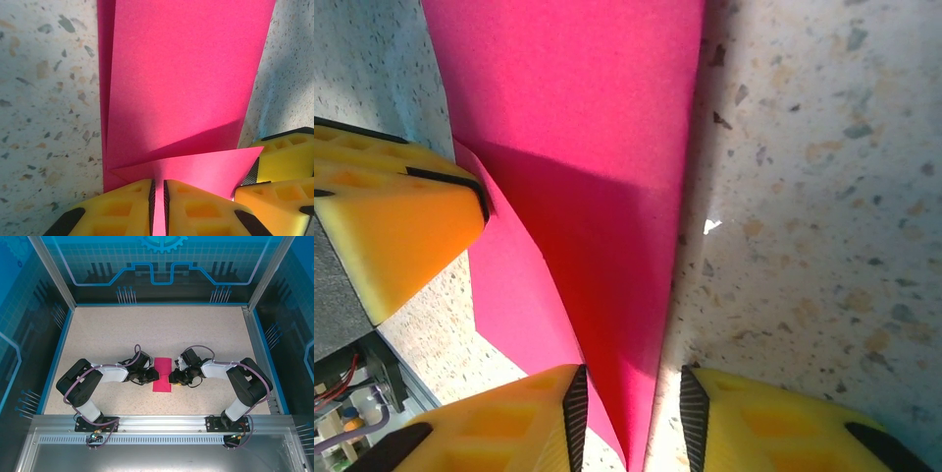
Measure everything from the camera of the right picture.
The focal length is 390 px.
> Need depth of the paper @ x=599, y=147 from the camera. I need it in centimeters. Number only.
8.4
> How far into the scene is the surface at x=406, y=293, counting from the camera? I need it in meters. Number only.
0.101
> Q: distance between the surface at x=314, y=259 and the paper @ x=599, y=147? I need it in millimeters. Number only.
69
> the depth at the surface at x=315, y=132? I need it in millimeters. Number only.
116
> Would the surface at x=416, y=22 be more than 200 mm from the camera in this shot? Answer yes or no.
No.
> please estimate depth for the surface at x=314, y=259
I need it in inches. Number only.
3.4
